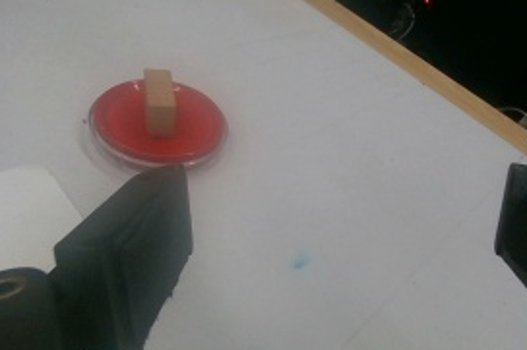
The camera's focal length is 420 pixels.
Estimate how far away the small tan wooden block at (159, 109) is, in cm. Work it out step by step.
True size ~ 3.9 cm
Edges: (158, 69), (161, 135)
Apparent size = sqrt((161 - 158)**2 + (135 - 69)**2) = 66 px
Depth = focal length * true size / apparent size = 420 * 3.9 / 66 = 24.8 cm
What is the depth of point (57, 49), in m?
0.294
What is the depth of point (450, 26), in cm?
188.1
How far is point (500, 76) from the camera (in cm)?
172.3
